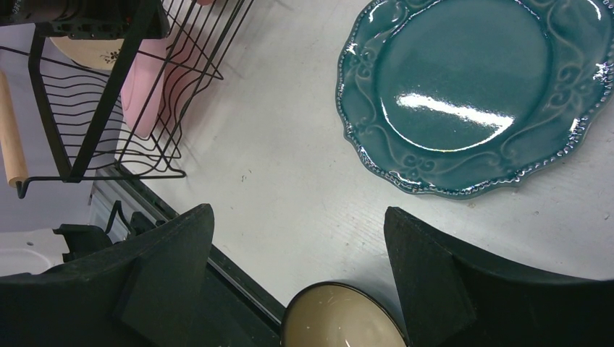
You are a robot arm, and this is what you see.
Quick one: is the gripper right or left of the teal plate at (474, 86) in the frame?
left
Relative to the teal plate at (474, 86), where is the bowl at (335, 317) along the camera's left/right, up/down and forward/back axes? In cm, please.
10.7 centimetres left, then 20.7 centimetres down, then 4.7 centimetres forward
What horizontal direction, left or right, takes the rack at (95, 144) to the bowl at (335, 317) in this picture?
right
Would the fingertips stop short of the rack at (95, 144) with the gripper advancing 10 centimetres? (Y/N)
Y
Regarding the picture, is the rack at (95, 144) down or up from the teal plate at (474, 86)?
down
